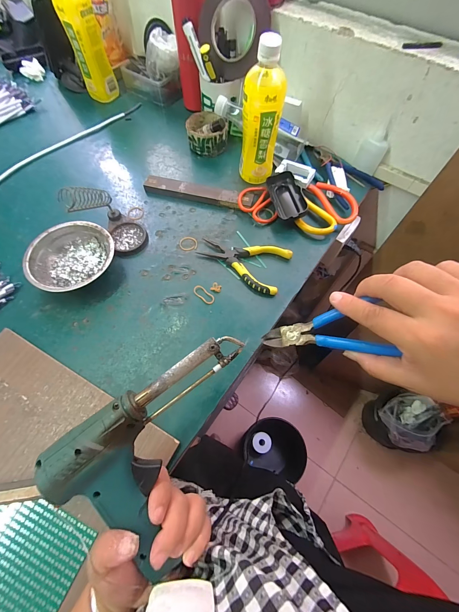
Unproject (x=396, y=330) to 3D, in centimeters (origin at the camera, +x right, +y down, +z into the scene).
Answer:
(11.9, 1.7, 19.0)

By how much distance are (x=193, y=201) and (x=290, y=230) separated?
18.8 centimetres

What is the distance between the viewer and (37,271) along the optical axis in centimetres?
39.8

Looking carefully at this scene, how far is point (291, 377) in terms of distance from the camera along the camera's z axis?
1049 mm

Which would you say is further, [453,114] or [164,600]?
[453,114]

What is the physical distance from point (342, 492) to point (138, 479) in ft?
3.04

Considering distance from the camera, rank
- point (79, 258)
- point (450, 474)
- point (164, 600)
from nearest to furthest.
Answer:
point (164, 600) → point (79, 258) → point (450, 474)

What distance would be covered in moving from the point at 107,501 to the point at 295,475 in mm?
845

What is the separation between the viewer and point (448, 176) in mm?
452

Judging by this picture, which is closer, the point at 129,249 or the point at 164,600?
the point at 164,600

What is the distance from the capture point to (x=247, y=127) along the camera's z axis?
434mm

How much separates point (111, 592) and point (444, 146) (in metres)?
0.70

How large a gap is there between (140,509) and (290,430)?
2.625ft

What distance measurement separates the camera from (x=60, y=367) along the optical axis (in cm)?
35.4

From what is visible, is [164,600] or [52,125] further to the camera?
[52,125]

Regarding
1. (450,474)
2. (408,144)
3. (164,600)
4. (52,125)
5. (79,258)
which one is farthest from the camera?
(450,474)

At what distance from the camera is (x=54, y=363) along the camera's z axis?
1.163 ft

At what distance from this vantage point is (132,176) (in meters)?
0.53

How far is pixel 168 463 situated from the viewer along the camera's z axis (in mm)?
312

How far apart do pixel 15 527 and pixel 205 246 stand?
1.376 feet

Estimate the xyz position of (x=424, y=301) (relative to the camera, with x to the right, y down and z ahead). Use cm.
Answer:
(13.3, -0.3, 18.2)

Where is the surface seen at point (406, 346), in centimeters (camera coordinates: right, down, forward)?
(12.4, 2.8, 18.6)

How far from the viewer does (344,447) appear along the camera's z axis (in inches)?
36.67
